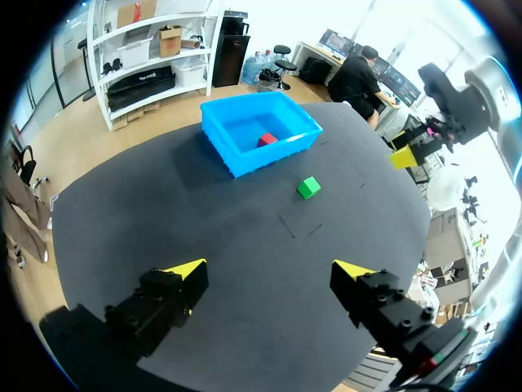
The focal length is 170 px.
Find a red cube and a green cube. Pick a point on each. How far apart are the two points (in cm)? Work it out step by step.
Red cube: at (267, 139), depth ≈ 34.3 cm
Green cube: at (307, 188), depth ≈ 32.4 cm
Offset across the image ≈ 13.0 cm
Depth offset = 34.3 − 32.4 = 1.9 cm
Straight-line distance = √(offset across the image² + depth offset²) = √(13.0² + 1.9²) = 13.1 cm
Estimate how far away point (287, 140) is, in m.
0.30
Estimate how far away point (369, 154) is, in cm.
52.0
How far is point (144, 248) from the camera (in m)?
0.21
